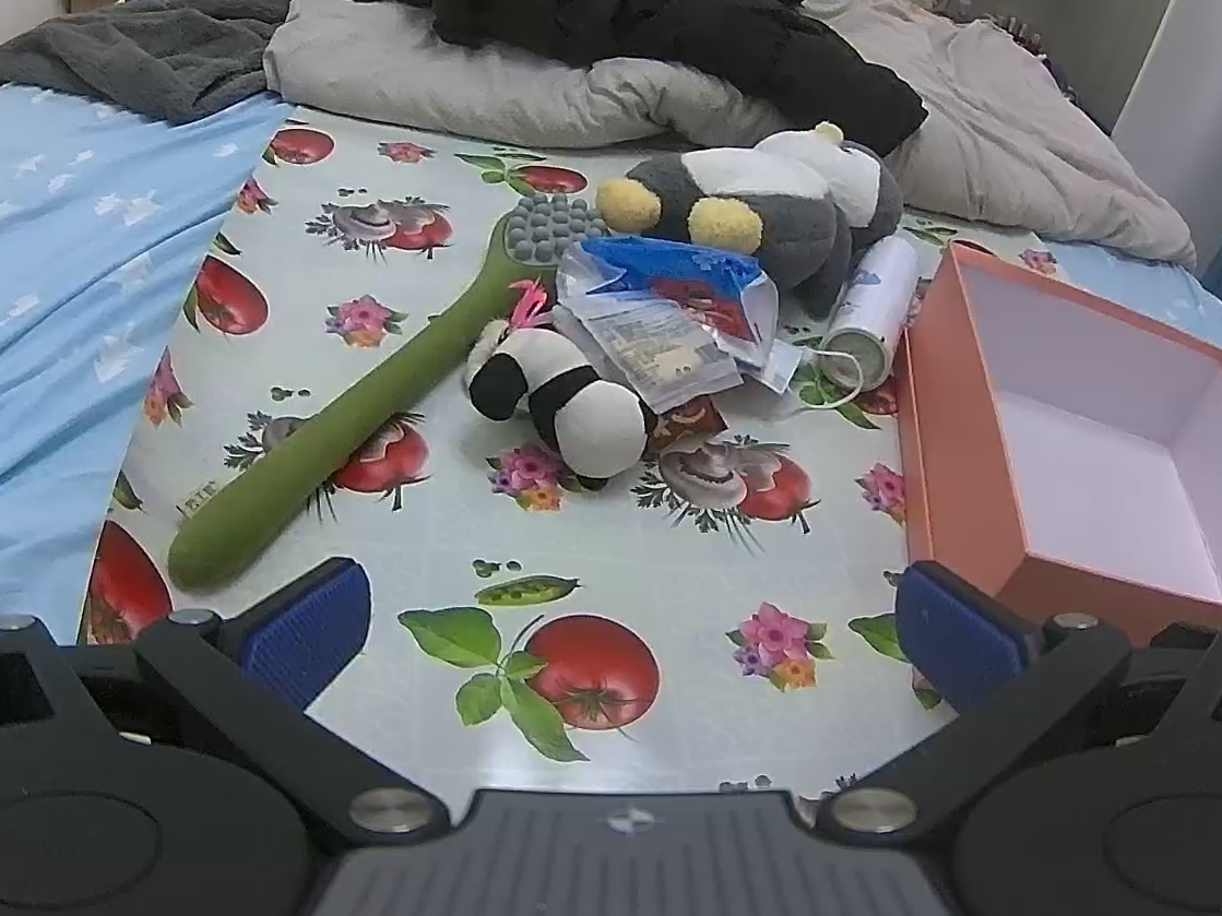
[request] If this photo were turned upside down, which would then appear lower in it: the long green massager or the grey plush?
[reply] the grey plush
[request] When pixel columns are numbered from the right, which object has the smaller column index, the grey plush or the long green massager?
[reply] the grey plush
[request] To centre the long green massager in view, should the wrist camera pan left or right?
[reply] left
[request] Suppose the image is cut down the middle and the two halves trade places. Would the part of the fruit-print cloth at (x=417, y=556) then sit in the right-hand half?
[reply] yes
